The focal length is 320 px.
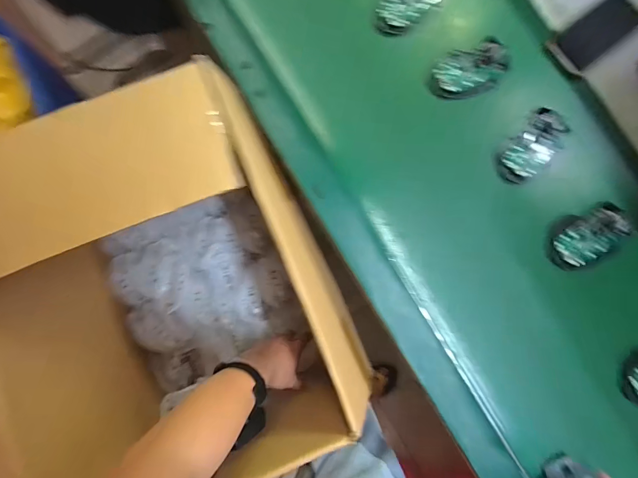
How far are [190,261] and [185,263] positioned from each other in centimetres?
1.1

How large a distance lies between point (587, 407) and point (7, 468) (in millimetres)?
738

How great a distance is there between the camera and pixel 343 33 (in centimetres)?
70.9

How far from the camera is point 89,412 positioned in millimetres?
471

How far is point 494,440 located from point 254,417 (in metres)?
0.33

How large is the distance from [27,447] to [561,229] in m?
0.72

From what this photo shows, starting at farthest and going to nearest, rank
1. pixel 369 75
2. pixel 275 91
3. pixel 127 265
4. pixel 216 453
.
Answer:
pixel 369 75, pixel 127 265, pixel 275 91, pixel 216 453

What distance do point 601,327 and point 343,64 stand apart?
690mm

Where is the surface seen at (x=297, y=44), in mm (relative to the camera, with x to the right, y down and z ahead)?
(-51, -451, 752)

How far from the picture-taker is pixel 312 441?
0.49 meters

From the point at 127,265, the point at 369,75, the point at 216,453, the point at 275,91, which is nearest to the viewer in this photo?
the point at 216,453

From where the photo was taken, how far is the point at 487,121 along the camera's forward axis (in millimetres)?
579

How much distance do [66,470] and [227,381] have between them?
217 millimetres

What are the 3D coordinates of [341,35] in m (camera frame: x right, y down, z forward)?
(0.049, -0.449, 0.713)

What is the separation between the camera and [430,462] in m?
1.03

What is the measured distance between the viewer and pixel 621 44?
1.589 ft

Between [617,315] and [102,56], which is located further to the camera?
[102,56]

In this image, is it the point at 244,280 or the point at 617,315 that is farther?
the point at 244,280

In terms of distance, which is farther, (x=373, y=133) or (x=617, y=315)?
(x=373, y=133)

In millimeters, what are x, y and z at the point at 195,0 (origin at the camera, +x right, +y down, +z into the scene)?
(-179, -346, 470)

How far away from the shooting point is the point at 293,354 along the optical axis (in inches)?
21.40

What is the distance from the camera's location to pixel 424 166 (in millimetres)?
706

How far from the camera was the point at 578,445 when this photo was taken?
0.47 m
